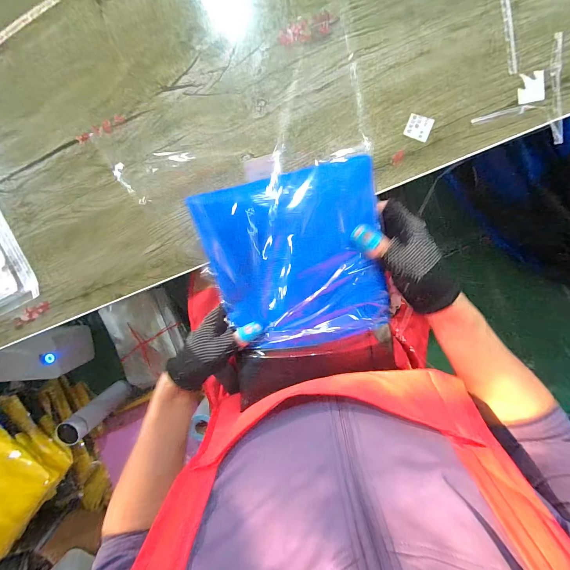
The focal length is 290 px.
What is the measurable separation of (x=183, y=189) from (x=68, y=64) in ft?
0.73

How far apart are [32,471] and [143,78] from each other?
2.786 ft

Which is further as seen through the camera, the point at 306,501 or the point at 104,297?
the point at 104,297

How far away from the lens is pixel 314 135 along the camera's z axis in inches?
14.54

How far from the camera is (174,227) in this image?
400 millimetres

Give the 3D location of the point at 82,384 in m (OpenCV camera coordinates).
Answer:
(-0.641, 0.315, 0.908)

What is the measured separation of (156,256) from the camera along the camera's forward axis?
0.41 meters

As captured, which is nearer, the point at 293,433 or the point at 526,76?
the point at 293,433

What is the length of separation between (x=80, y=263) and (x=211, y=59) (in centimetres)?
32.8

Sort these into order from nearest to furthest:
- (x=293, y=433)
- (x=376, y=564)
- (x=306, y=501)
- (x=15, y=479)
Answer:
(x=376, y=564), (x=306, y=501), (x=293, y=433), (x=15, y=479)

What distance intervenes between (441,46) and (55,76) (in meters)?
0.50

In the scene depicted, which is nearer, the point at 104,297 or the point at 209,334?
the point at 209,334

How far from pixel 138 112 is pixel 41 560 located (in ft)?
3.69

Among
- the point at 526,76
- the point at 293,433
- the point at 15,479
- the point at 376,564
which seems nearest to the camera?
the point at 376,564

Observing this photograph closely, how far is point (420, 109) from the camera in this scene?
0.36 meters

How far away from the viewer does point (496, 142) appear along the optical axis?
353mm

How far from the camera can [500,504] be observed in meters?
0.17

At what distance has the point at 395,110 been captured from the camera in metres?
0.36

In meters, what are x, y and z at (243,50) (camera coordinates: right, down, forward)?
(-0.052, -0.295, 0.361)

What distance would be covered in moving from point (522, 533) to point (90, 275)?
1.664 feet

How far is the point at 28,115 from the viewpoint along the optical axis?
15.52 inches

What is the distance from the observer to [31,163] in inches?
15.83

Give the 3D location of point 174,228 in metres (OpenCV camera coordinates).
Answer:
(-0.154, -0.078, 0.400)
